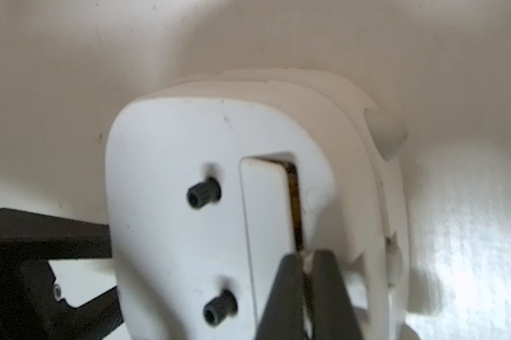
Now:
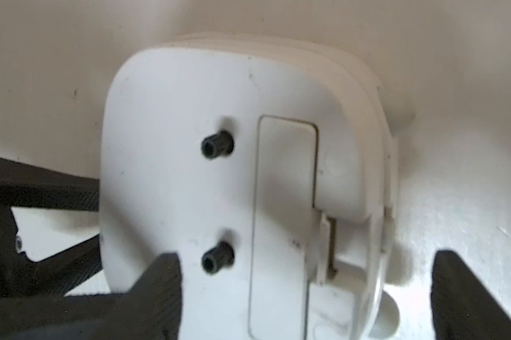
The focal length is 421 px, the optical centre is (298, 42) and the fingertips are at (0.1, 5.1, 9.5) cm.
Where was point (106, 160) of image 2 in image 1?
[112, 214]
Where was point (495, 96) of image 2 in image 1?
[505, 108]
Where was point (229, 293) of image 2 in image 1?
out of view
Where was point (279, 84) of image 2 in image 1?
[253, 124]
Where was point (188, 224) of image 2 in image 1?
[191, 274]
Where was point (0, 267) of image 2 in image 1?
[39, 317]
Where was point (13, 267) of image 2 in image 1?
[52, 316]
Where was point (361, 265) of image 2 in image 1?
[362, 305]
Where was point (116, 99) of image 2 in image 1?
[113, 153]
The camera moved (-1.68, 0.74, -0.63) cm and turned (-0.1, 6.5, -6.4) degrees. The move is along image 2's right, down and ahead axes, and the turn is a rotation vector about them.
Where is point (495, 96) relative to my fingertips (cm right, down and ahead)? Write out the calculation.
Same point in image 1: (505, 108)
Lens distortion: small
With the camera's turn undone = (505, 108) rotated by (0.1, -6.5, 6.4) degrees = (441, 123)
Disparity in x = 441 − 495 = -54 px
Pixels from centre = 441 − 298 = 143 px
Depth = (focal length × move right − pixels from centre × move ahead) ÷ disparity = (421 × (-1.68) − 143 × (-0.63)) ÷ (-54) = (-707.28 − (-90.09)) ÷ (-54) = -617.19 ÷ (-54) = 11.4 cm
Right of the camera = (x − centre x) × depth ÷ focal length = (495 − 298) × 11.4 ÷ 421 = 5.3 cm
Down from the camera = (y − centre y) × depth ÷ focal length = (96 − 42) × 11.4 ÷ 421 = 1.5 cm
Offset = (right, down, depth) − fingertips = (5.3, 1.5, 11.4) − (0.1, 5.1, 9.5) = (5.2, -3.6, 1.9) cm
Is that point where the fingertips would close? no
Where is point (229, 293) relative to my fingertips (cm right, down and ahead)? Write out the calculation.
Same point in image 1: out of view, so can't triangulate
Depth ≈ 11.1 cm
Right of the camera ≈ -1.8 cm
Down from the camera ≈ 6.2 cm
Offset = (right, down, depth) − fingertips = (-1.8, 6.2, 11.1) − (0.1, 5.1, 9.5) = (-1.9, 1.1, 1.6) cm
Is that point where the fingertips would close? maybe
